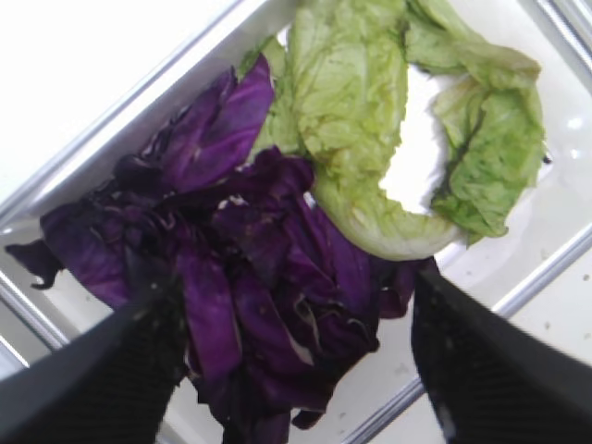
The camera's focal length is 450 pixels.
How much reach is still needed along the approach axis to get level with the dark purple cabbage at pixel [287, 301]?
0.052 m
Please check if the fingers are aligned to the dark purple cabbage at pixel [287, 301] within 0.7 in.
no
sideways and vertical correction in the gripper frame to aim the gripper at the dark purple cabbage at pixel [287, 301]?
left: 0.004 m and down: 0.034 m
